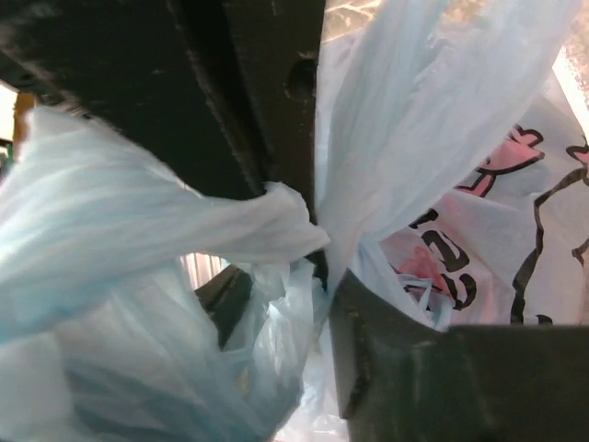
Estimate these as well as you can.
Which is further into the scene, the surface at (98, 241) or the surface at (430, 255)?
the surface at (430, 255)

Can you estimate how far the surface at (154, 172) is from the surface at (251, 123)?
23 millimetres

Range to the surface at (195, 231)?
78 millimetres

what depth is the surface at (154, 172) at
75 millimetres

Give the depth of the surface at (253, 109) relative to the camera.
70 millimetres

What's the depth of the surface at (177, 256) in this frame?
78 millimetres

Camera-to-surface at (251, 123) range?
74 millimetres

